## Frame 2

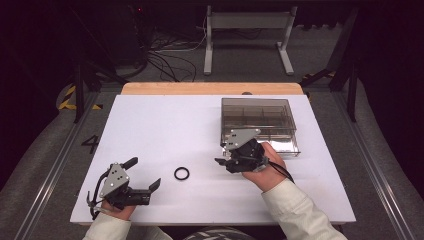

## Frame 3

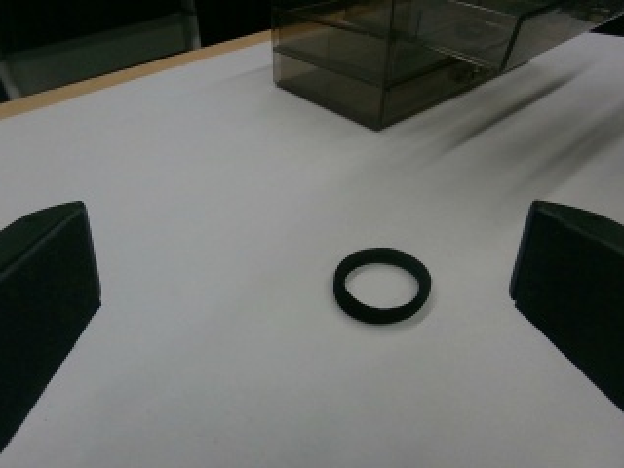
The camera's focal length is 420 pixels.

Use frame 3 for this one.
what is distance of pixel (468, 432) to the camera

About 6.4 in

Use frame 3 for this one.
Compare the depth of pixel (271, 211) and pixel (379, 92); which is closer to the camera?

Pixel (271, 211)

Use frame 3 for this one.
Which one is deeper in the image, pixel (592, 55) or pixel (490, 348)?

Pixel (592, 55)

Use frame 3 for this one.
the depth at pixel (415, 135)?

About 13.4 in

